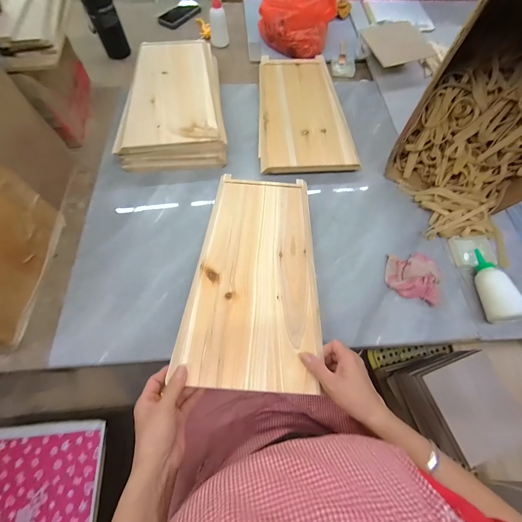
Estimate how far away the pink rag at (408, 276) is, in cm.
52.2
